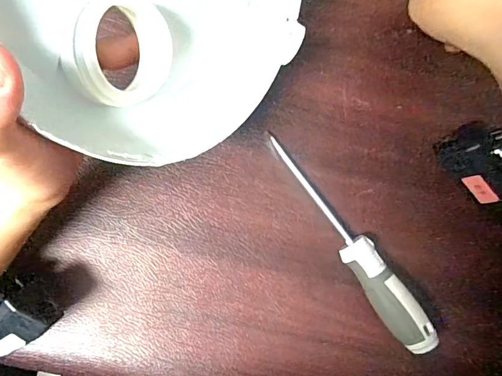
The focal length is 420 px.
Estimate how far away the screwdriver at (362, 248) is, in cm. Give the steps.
Edge pixels: (268, 136), (430, 352)
Real span across the view: about 19.3 cm
Apparent span = sqrt((430 - 268)^2 + (352 - 136)^2) = 270 px
Distance = focal length * real span / apparent span = 420 * 19.3 / 270 = 30.0 cm
